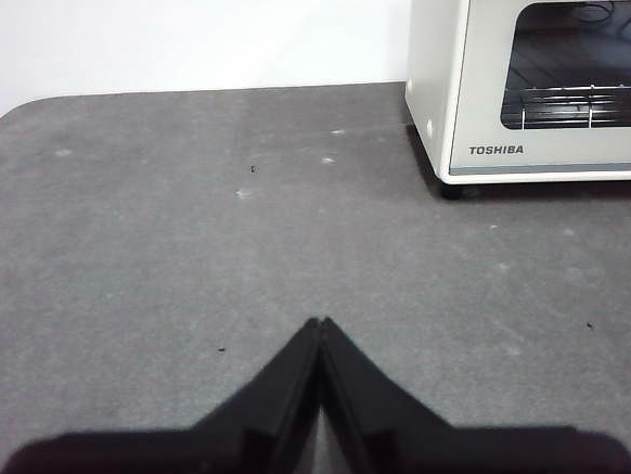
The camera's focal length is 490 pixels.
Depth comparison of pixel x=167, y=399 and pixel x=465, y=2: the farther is pixel x=465, y=2.
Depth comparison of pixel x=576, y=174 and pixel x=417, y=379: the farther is pixel x=576, y=174.
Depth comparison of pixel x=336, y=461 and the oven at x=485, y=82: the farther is the oven at x=485, y=82.
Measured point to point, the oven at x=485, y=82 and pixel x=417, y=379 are 22 cm apart.
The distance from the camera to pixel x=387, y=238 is 38 cm.
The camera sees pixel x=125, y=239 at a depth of 39 cm.
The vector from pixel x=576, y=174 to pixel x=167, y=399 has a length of 34 cm.
